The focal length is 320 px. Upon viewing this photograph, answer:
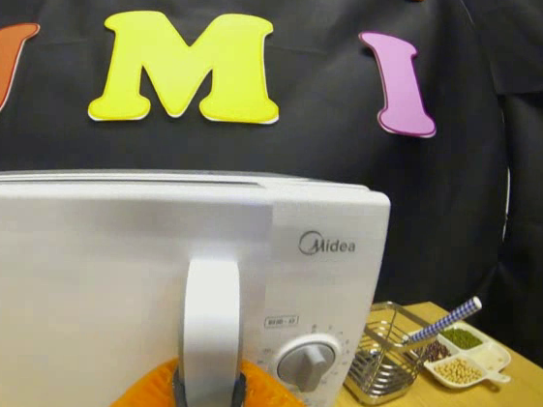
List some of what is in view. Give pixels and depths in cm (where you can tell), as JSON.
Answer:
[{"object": "microwave", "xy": [65, 291], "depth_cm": 11.4}, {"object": "wire basket", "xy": [382, 360]}, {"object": "upright white handle", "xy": [210, 330], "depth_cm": 10.0}, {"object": "control knob", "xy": [306, 360], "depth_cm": 16.0}]

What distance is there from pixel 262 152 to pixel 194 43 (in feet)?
0.936

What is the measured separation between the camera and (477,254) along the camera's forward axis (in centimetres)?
73.1

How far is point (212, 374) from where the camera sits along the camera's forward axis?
0.323 feet

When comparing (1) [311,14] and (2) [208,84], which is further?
(1) [311,14]

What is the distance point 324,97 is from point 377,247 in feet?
1.632

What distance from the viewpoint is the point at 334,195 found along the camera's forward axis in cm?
15.6

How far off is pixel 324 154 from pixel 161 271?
498 millimetres

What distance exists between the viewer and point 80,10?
0.433 m

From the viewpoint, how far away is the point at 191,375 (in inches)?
3.79

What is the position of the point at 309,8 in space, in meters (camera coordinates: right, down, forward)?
(0.113, -0.515, 0.582)

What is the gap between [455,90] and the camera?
0.688m

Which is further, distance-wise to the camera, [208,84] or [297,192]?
[208,84]

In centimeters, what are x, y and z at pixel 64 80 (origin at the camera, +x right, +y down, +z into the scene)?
(-36.6, -27.5, 43.8)

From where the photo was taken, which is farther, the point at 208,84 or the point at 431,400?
the point at 208,84

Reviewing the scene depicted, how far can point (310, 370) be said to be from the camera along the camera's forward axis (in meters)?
0.157

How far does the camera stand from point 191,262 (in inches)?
4.98

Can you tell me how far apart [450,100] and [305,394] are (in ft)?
2.709
